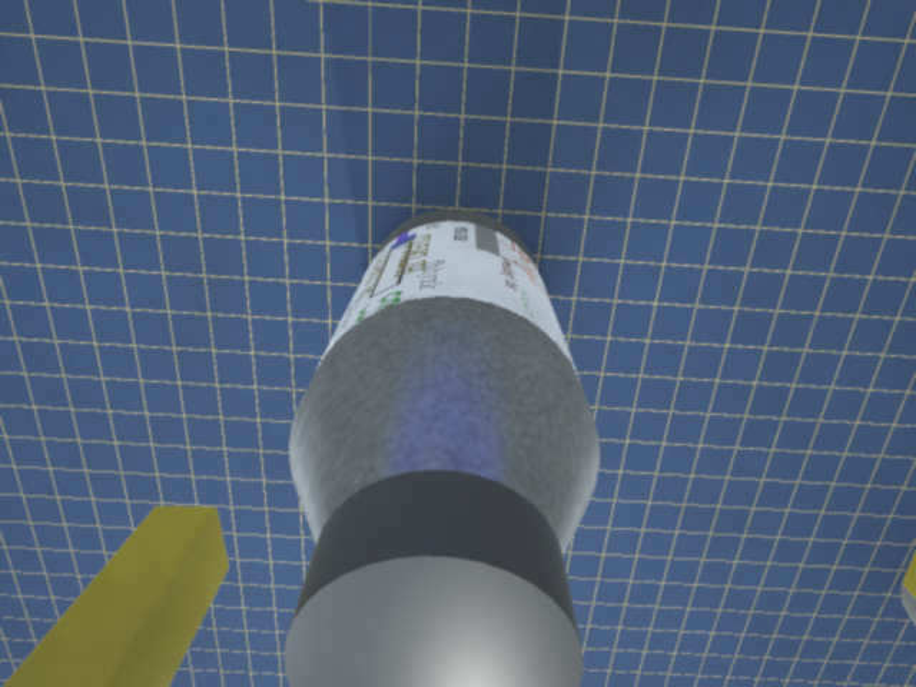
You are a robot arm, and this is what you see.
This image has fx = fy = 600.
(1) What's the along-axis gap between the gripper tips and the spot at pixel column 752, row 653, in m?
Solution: 0.089 m
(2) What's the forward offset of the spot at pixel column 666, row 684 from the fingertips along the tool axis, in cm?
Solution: 8.9 cm
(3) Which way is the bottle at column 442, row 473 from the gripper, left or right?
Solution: left
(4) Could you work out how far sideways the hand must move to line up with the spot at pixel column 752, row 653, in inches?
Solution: 3.5 in to the right
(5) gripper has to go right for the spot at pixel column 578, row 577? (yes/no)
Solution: yes
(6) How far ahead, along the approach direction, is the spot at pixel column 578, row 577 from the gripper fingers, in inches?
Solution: 3.5 in
